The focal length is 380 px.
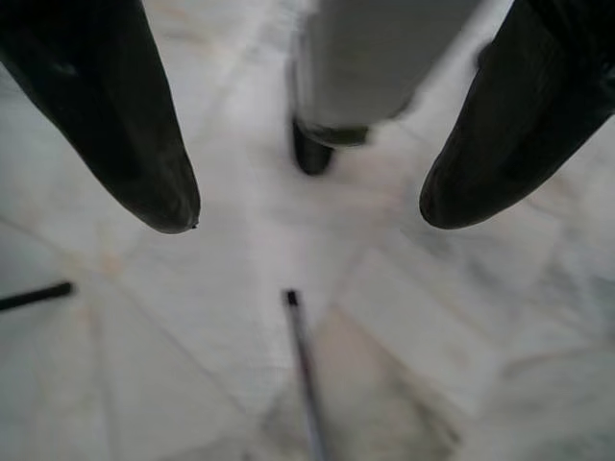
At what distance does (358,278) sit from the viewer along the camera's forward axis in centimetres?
60.0

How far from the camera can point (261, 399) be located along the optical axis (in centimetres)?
60.3

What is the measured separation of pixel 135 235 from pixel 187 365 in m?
0.220

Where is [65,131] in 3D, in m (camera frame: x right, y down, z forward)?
(-0.046, -0.020, 0.072)

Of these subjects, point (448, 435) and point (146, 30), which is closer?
point (146, 30)

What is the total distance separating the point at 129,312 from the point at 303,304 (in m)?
0.276

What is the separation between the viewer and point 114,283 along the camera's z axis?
606 millimetres

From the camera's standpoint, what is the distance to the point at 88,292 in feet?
1.999

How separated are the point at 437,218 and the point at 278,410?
57.3 cm

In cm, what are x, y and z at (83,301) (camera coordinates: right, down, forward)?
(-35.8, 10.0, 61.1)

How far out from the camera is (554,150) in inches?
2.67

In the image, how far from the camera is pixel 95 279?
1.992ft

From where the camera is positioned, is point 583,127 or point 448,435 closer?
point 583,127

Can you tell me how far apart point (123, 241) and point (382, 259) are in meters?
0.408

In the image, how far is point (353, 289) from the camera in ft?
1.967

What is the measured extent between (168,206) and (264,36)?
0.590m

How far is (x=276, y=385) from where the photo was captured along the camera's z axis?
60.2 cm

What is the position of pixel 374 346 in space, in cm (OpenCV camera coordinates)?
(10.5, 16.8, 60.1)

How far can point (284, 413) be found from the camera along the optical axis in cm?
59.6

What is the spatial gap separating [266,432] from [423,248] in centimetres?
38.1
